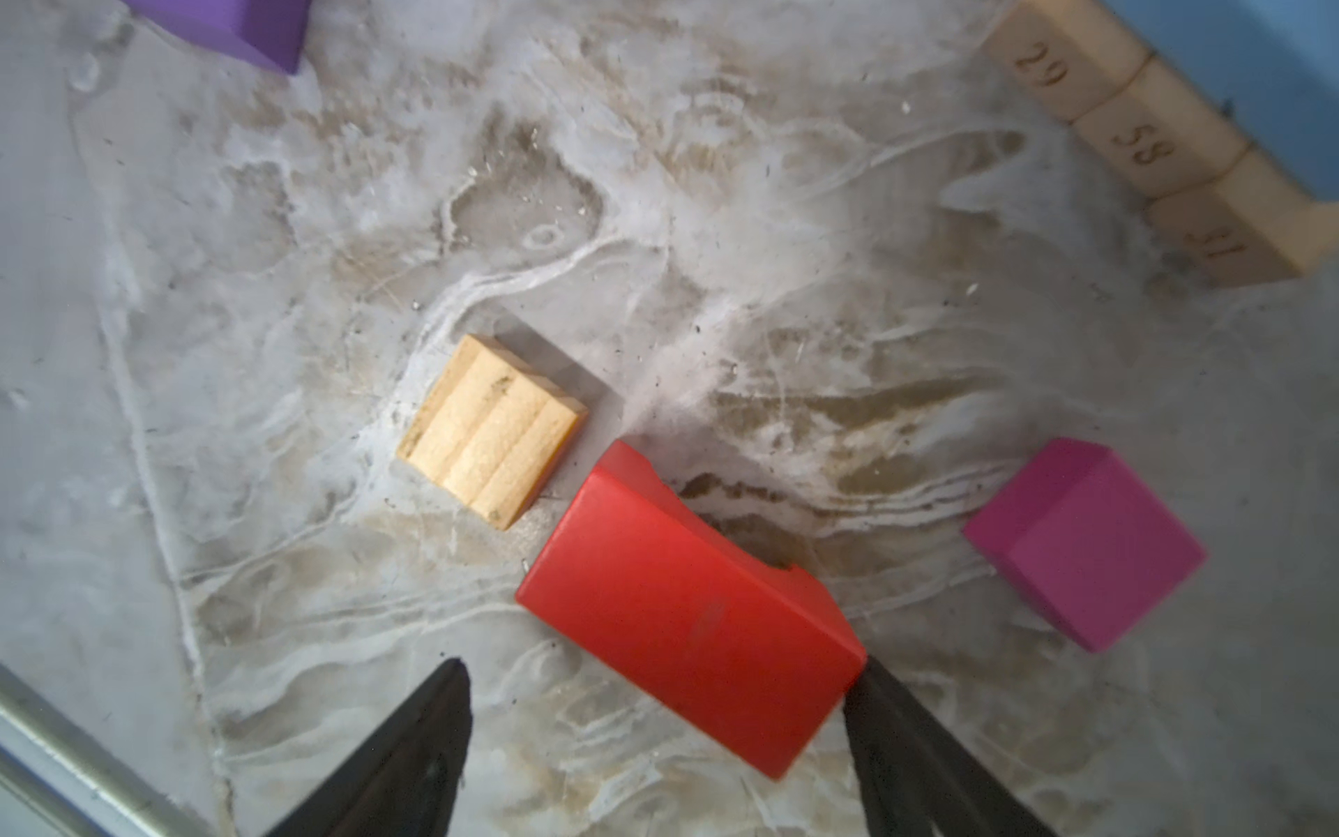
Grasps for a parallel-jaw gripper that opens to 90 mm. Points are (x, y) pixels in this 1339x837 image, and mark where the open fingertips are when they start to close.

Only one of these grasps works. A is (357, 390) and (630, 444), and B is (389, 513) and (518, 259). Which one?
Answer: B

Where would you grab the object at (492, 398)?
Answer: [[435, 541], [602, 324]]

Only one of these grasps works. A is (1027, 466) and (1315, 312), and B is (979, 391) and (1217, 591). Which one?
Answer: B

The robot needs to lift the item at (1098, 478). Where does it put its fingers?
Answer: [[936, 412], [1192, 641]]

